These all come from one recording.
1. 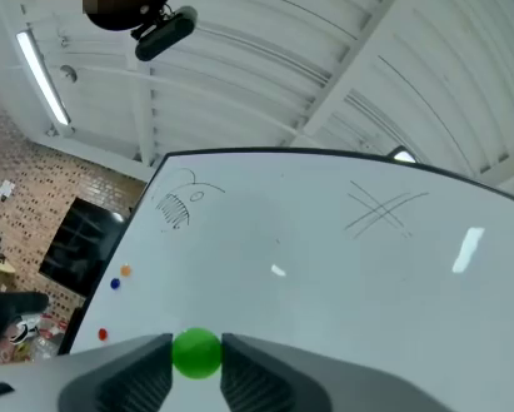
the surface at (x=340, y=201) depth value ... 15.7 inches.
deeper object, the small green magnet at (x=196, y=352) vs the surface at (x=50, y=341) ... The surface at (x=50, y=341).
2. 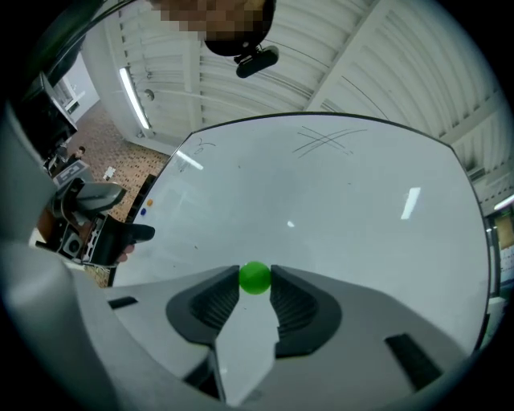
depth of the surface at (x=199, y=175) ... 12.8 inches.
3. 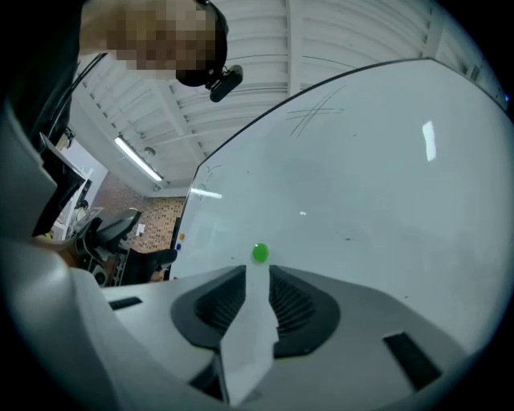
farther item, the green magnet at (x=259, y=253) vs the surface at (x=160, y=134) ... The surface at (x=160, y=134).
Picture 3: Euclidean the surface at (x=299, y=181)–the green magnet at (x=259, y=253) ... 5.4 inches.
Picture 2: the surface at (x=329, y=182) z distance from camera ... 8.1 inches.
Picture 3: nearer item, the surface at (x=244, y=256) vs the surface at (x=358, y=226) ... The surface at (x=358, y=226).
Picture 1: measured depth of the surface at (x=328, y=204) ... 15.7 inches.
